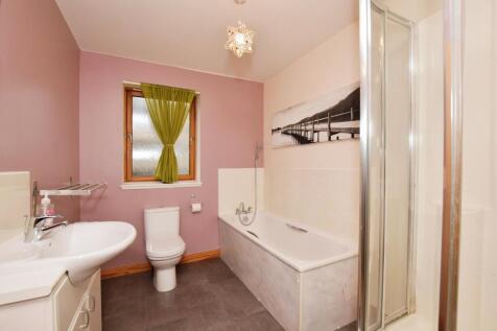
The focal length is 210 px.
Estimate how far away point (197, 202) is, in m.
2.61
